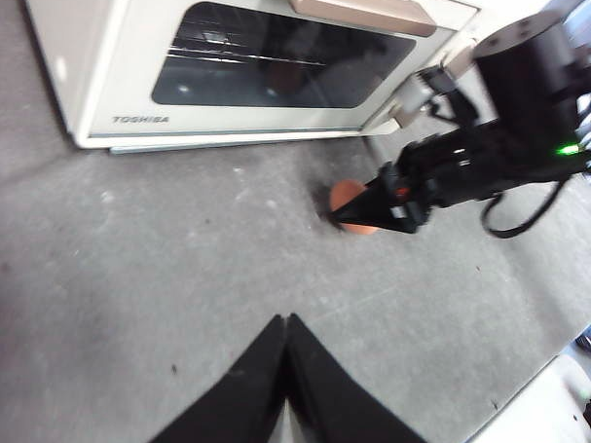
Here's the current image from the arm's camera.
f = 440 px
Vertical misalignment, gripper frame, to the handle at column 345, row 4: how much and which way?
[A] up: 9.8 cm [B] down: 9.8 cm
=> A
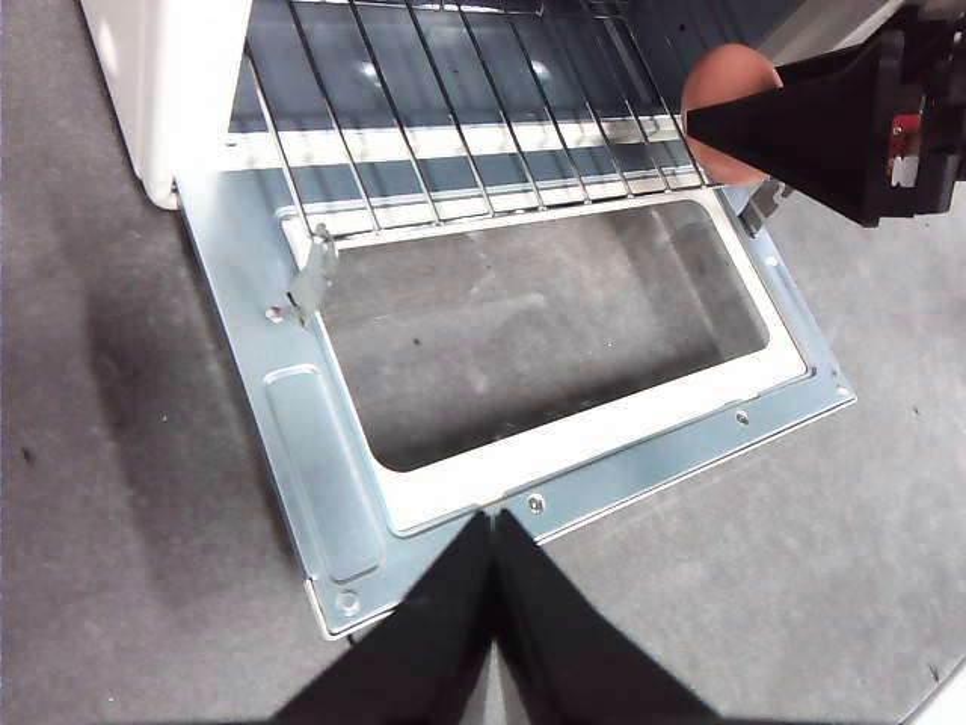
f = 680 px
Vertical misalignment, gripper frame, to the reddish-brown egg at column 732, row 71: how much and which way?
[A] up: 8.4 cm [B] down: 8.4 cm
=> A
